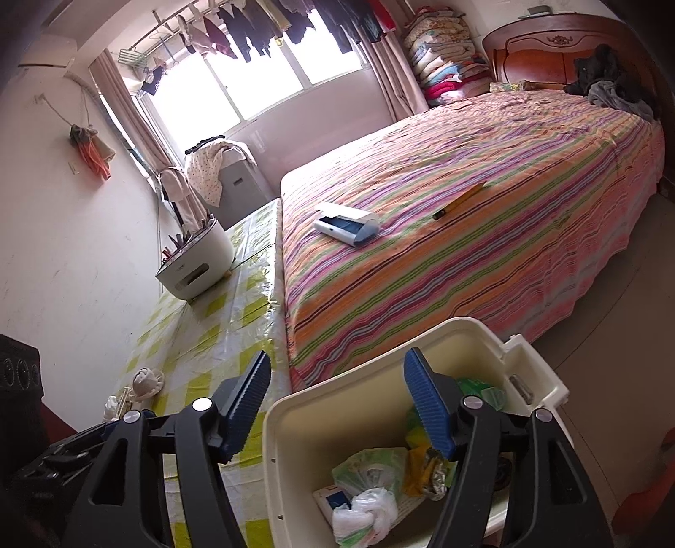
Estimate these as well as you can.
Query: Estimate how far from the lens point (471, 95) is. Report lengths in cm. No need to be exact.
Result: 154 cm
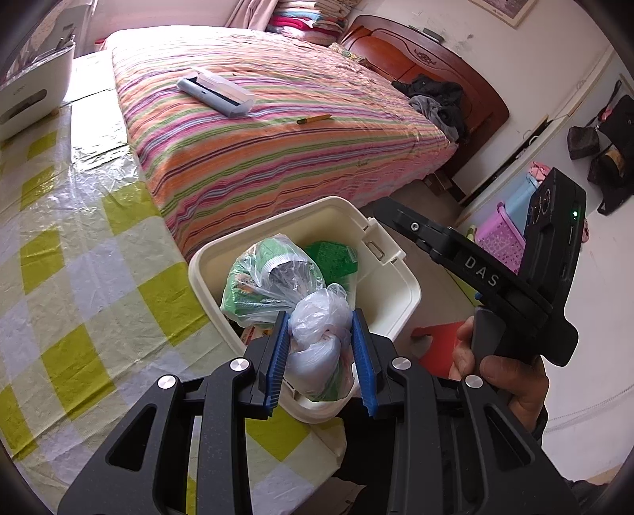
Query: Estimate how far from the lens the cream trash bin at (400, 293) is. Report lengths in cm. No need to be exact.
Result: 29 cm
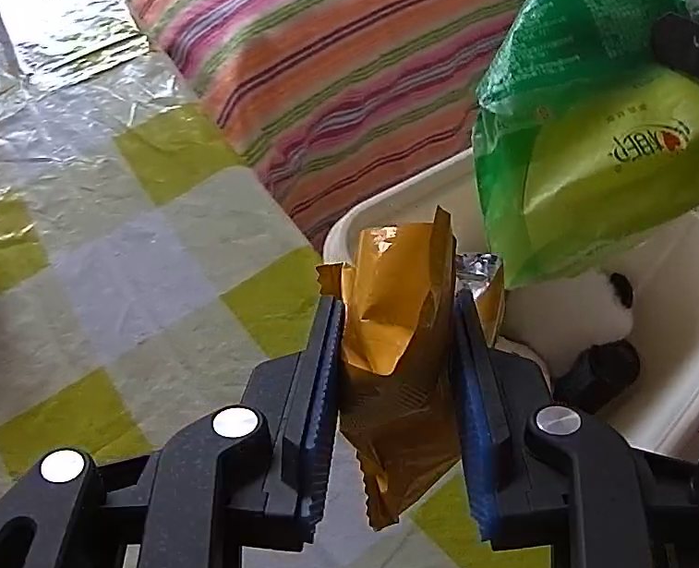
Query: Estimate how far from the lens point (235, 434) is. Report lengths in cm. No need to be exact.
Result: 8 cm
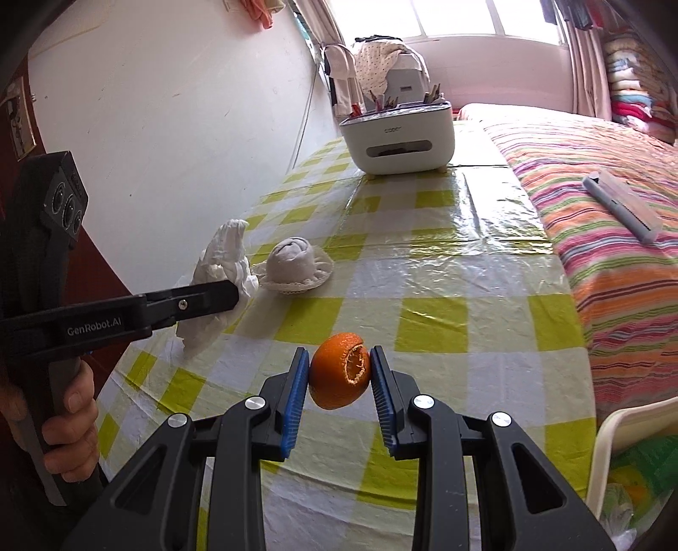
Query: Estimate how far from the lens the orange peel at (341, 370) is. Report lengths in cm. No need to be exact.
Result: 10 cm
